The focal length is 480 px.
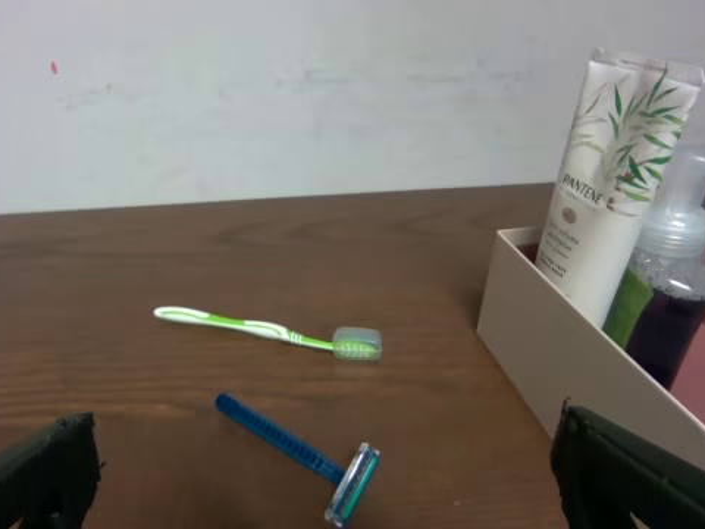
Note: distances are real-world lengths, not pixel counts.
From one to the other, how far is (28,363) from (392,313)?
287 millimetres

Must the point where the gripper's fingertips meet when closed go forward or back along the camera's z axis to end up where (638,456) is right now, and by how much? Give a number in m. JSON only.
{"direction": "back", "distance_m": 0.020}

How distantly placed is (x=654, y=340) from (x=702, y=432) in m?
0.11

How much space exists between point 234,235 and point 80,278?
6.33 inches

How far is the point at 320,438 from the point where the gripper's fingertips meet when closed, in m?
0.21

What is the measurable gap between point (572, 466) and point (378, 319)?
12.25 inches

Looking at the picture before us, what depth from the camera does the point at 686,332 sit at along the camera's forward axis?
0.954ft

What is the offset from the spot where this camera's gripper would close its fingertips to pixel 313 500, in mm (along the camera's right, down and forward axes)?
(-13, 96, 166)

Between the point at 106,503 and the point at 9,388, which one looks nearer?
the point at 106,503

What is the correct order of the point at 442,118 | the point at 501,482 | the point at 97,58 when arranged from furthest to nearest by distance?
the point at 442,118 > the point at 97,58 > the point at 501,482

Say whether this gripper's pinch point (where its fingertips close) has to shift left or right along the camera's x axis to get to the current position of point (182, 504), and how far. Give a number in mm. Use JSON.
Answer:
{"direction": "left", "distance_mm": 85}

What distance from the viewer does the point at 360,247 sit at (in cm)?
50.6

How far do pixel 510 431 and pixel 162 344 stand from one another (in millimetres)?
258

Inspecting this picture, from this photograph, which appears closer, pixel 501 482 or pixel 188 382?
pixel 501 482

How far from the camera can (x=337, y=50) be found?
534 mm

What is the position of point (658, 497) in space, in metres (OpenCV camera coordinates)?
(0.043, 0.033, 0.070)

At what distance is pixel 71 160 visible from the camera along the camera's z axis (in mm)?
536

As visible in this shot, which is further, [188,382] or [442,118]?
[442,118]

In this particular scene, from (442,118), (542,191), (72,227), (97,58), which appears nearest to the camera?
(97,58)

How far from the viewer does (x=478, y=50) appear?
1.858 ft

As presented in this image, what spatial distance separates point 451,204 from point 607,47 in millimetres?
263

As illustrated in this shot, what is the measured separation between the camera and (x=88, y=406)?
12.07 inches

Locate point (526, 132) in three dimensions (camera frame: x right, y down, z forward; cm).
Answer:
(22.3, -17.0, 63.3)

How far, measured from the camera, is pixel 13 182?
536mm

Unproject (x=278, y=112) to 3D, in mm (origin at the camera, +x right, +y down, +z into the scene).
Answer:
(-88, -179, 556)

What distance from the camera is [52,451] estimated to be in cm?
7.6

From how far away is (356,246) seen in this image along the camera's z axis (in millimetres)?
508
